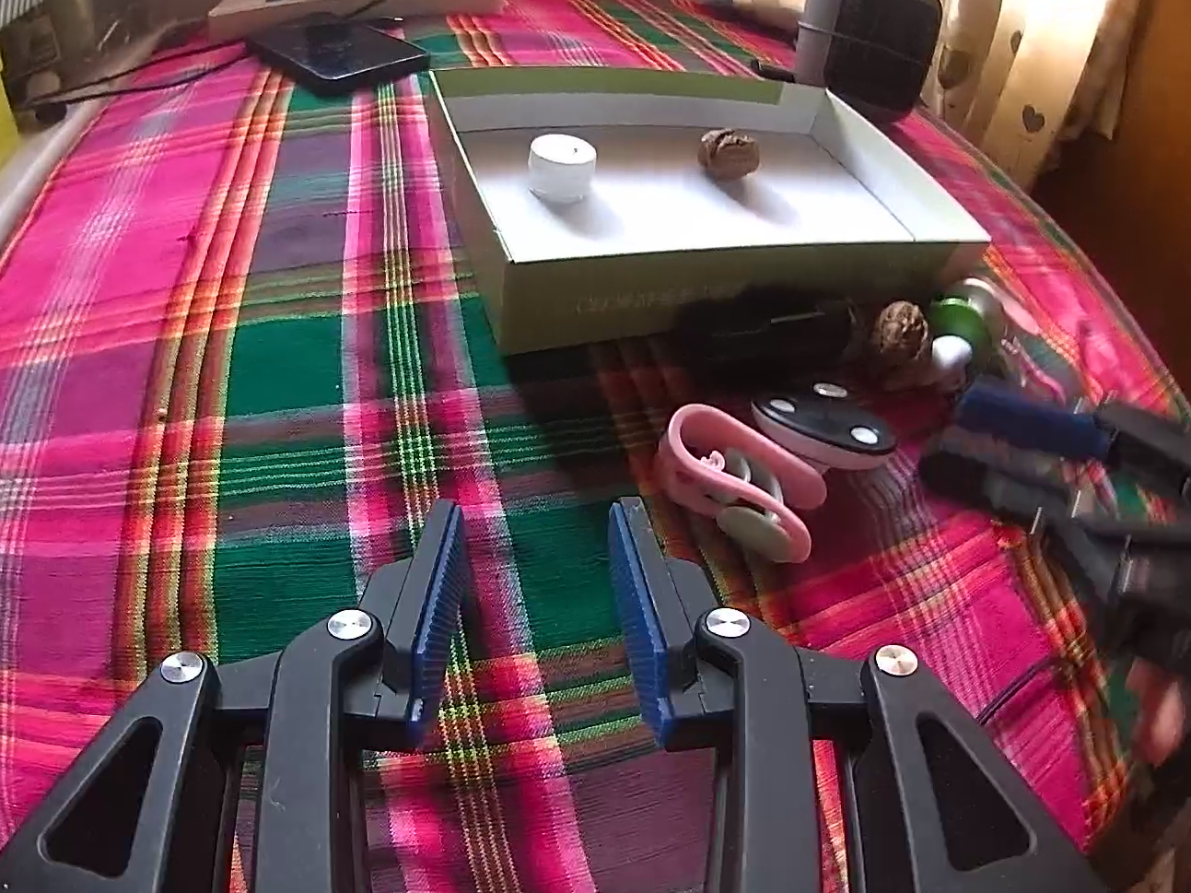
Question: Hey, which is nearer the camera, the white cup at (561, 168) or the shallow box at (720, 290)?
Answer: shallow box

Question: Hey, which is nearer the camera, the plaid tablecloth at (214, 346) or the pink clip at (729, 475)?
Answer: pink clip

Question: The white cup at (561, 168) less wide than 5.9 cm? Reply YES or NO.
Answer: YES

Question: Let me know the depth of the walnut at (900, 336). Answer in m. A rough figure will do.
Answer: 0.16

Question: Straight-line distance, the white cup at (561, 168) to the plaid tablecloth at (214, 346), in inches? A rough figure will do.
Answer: 6

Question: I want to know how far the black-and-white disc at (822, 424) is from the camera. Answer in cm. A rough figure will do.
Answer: 14

